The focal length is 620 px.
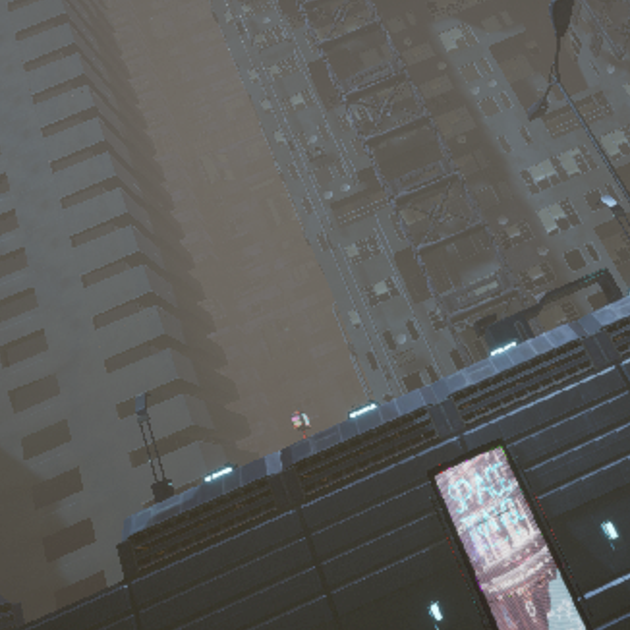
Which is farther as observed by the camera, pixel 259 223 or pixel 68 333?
pixel 259 223

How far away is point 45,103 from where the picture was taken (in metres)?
46.5

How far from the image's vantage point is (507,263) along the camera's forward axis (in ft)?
110

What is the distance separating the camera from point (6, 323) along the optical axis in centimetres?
4211

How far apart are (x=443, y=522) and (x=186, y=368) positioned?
958 inches

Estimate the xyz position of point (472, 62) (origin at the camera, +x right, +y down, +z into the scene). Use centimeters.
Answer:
(1090, -1733, 4076)

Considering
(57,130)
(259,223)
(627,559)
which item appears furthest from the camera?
(259,223)

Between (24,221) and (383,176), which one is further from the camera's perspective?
(24,221)

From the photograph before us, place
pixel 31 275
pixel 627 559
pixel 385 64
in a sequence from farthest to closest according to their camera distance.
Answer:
pixel 31 275 > pixel 385 64 > pixel 627 559

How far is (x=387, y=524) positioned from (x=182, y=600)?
277 inches

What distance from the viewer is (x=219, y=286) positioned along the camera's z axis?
250 ft

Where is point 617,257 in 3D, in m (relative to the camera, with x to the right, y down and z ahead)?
(19.10, -3.59, 36.54)

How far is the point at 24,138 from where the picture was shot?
46.0 meters

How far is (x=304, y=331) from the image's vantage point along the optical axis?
238 feet

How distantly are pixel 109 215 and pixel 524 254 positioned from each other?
88.8 ft

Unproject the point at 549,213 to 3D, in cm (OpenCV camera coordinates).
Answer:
(1475, -635, 3678)

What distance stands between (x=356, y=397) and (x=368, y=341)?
2828 cm

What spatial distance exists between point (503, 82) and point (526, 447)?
94.5ft

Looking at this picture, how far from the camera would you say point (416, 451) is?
2125cm

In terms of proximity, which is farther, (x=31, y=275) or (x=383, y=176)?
(x=31, y=275)

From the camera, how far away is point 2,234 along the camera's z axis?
4408cm

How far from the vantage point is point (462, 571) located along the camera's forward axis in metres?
19.5

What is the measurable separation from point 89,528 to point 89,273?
15552 millimetres
